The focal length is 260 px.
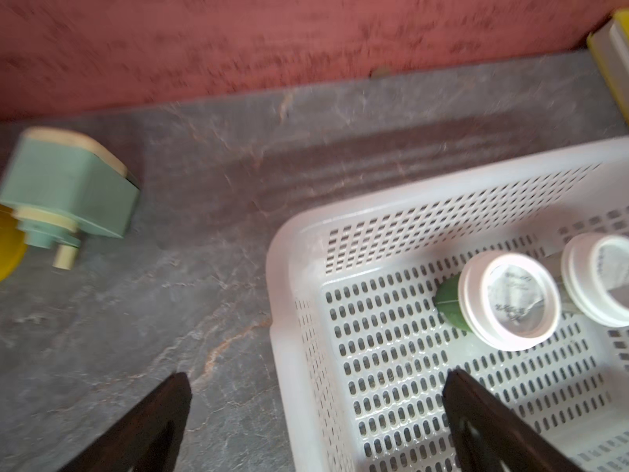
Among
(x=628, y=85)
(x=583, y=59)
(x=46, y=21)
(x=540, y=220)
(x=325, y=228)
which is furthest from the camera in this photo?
(x=583, y=59)

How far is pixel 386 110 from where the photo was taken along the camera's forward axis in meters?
0.334

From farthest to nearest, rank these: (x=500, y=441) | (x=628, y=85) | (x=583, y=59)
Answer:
1. (x=583, y=59)
2. (x=628, y=85)
3. (x=500, y=441)

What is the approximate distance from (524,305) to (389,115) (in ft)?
0.795

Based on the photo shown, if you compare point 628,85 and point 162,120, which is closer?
point 162,120

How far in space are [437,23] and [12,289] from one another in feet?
1.725

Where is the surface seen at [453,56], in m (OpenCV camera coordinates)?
(0.197, -0.239, 0.372)

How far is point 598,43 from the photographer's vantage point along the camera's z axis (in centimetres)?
37.9

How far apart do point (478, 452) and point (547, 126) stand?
0.422 meters

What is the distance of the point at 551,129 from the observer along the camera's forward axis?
1.136 ft

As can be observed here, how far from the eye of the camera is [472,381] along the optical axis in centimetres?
8.4

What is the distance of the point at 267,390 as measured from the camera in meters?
0.244

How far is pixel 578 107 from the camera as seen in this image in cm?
36.0

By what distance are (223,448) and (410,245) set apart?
0.785 ft

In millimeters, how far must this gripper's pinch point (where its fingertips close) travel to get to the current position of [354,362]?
173

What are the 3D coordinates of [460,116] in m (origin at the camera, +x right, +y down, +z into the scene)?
(0.190, -0.145, 0.340)

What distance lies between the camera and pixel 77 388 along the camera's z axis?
234 mm

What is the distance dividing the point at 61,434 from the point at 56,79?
0.322 m

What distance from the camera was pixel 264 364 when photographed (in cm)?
24.9

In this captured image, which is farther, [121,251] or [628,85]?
[628,85]

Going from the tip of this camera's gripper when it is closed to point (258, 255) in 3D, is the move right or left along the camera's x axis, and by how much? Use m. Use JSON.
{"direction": "left", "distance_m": 0.059}

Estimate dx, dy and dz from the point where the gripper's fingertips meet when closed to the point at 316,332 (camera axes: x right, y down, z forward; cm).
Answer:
(0.0, 2.7, 12.9)

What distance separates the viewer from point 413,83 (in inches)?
13.74

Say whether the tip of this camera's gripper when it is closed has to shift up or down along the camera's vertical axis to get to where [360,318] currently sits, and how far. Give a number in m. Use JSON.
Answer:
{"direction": "down", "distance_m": 0.026}

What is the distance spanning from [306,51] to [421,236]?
24.5 cm

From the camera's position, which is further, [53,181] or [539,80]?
[539,80]

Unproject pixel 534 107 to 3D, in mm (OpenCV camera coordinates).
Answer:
(298, -162, 353)
